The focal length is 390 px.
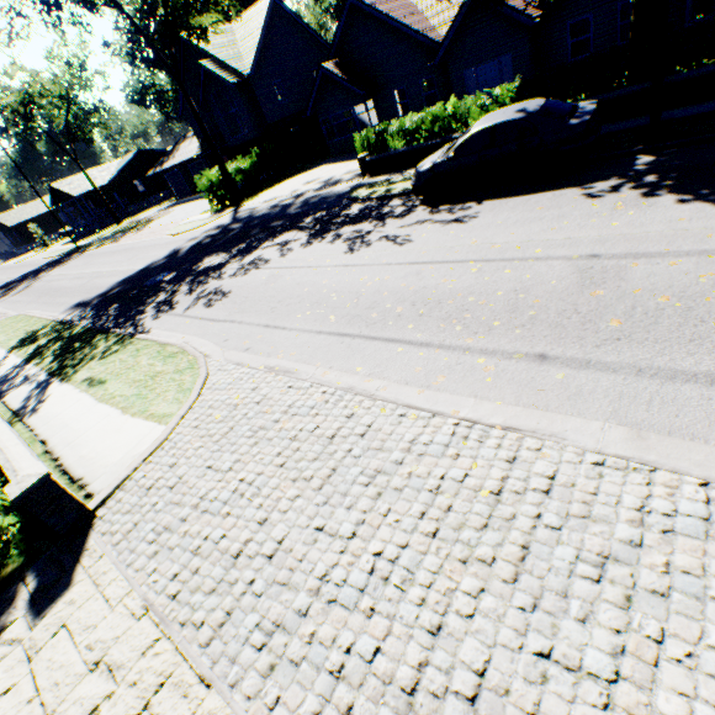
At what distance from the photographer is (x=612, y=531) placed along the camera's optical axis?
3.08 metres

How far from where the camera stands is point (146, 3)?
173ft

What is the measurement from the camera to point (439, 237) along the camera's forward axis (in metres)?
9.35

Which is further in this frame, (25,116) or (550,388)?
(25,116)

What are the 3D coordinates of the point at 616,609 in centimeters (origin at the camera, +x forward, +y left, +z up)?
(268, -175, -170)

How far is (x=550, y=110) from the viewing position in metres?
9.53

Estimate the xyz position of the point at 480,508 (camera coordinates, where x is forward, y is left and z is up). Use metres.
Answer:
(3.57, -1.11, -1.36)

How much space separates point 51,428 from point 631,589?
377 inches

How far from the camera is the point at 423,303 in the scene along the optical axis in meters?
7.02

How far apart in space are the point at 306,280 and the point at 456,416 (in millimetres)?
6496

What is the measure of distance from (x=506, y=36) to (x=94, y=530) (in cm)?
2505

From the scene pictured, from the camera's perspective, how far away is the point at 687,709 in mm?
2245

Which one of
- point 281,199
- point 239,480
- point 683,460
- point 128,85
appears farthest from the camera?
point 128,85

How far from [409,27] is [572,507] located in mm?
26801

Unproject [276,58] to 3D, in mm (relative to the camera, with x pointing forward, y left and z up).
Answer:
(31767, 6540, 24181)

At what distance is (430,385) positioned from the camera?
521 cm

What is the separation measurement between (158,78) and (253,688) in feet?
259

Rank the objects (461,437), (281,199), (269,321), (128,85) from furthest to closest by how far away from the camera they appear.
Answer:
1. (128,85)
2. (281,199)
3. (269,321)
4. (461,437)

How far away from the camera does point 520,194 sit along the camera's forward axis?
9863 mm

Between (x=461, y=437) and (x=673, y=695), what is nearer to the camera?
(x=673, y=695)

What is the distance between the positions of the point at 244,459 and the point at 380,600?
265cm

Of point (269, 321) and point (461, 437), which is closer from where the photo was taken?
point (461, 437)

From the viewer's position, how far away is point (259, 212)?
20178mm
